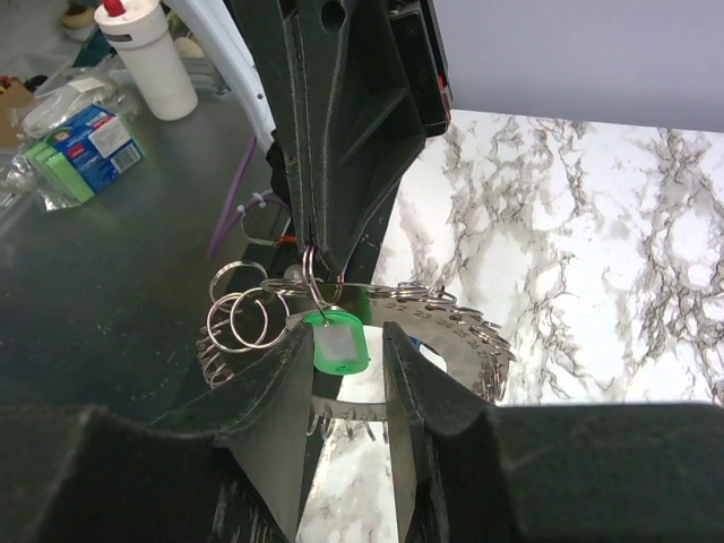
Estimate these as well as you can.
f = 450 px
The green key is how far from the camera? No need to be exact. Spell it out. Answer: sixteen centimetres
